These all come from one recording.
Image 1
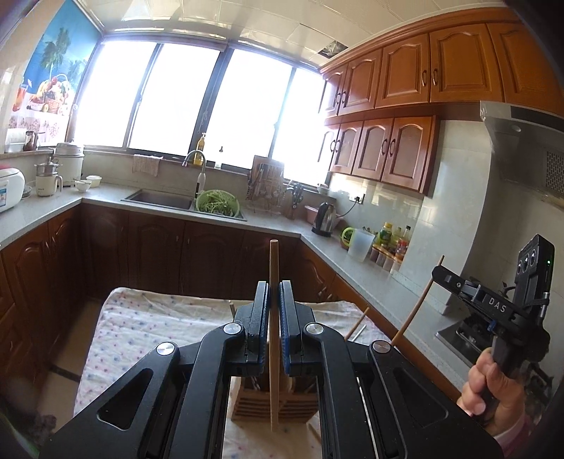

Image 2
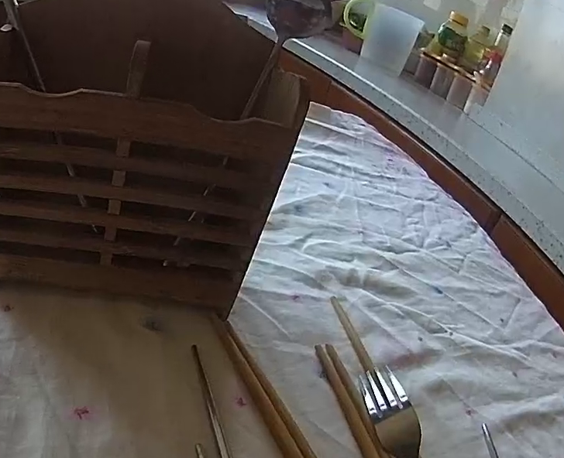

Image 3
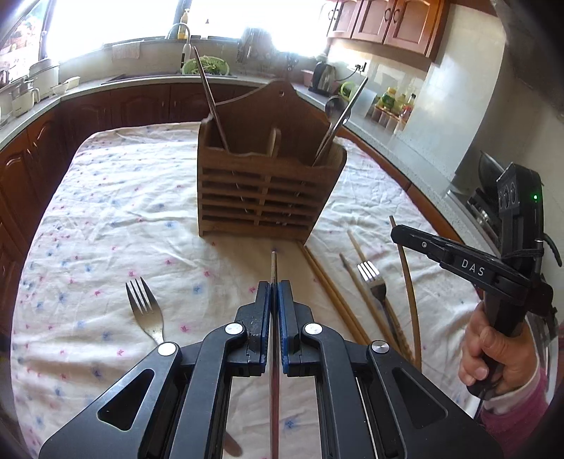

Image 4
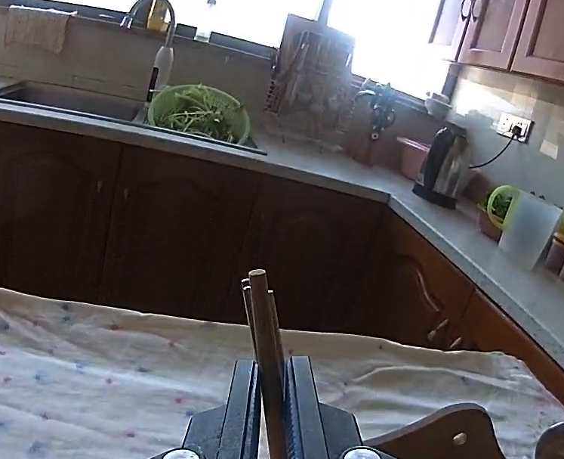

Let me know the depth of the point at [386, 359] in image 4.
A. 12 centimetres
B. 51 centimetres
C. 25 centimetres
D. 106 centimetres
B.

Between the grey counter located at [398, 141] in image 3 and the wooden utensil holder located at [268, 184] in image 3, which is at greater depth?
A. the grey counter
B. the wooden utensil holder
A.

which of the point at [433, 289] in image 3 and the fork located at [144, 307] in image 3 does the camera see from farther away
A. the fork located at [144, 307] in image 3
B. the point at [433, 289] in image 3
B.

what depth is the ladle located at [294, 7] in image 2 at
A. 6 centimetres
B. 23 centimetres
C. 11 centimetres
B.

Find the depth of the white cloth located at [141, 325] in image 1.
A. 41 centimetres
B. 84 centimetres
A.

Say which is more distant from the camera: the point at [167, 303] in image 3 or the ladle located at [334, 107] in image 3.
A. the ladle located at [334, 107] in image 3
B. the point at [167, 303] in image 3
A.

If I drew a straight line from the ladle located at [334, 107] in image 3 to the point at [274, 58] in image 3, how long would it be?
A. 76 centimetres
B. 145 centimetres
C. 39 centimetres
B.

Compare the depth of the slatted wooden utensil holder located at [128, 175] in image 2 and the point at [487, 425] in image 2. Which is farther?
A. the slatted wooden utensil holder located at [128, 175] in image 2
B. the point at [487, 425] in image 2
B.

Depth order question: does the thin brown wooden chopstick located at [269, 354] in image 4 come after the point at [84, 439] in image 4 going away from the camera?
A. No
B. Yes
A.

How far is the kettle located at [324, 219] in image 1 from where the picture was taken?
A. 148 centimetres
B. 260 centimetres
A.

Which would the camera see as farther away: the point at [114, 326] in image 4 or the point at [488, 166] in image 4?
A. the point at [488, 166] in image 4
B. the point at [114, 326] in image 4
A.

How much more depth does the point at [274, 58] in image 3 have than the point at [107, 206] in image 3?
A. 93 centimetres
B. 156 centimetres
A.

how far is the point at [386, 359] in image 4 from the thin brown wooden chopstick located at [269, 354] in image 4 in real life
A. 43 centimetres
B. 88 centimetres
A.

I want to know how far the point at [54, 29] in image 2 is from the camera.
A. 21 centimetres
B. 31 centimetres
A.

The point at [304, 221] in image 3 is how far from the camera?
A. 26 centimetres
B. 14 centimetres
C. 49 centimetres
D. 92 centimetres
A.

